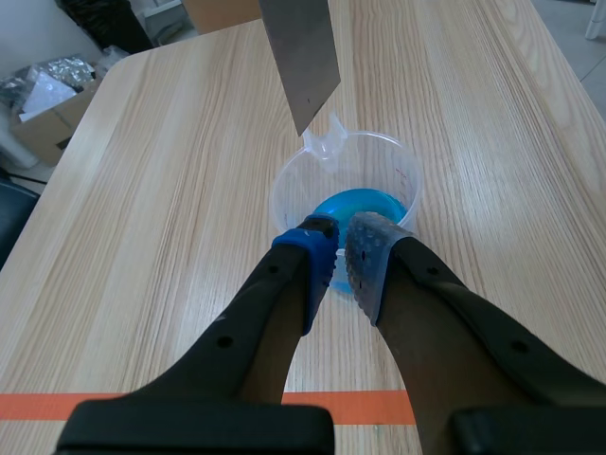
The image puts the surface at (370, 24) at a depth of 47.4 centimetres.
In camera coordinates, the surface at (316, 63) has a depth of 17.6 centimetres.
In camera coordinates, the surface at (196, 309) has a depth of 30.9 centimetres.
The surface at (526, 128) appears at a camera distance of 32.0 centimetres.
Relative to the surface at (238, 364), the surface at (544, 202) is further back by 21.6 centimetres.
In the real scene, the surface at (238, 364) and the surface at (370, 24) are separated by 51.3 centimetres, point to point.
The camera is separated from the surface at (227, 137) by 42.5 centimetres.
